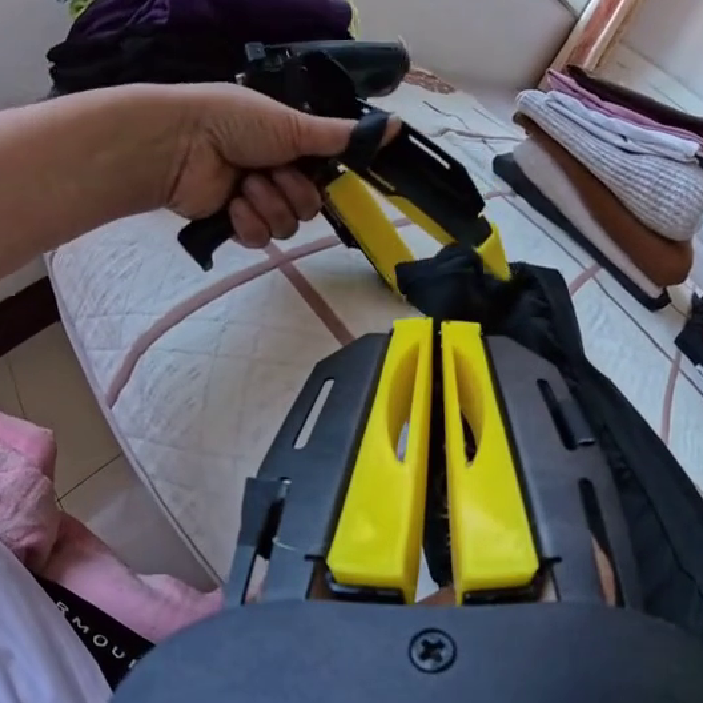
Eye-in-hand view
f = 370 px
### Seen from the camera, which is farther off, the spot at pixel (373, 513) or the spot at pixel (215, 308)?
the spot at pixel (215, 308)

### The spot at pixel (566, 97) further away than the spot at pixel (687, 450)?
yes

### How far do you reckon the spot at pixel (687, 450) is from the spot at pixel (537, 545) in centimeters?
43.8 centimeters

### Please tell me whether the spot at pixel (537, 545) or the spot at pixel (549, 228) is farther from the camera.
the spot at pixel (549, 228)

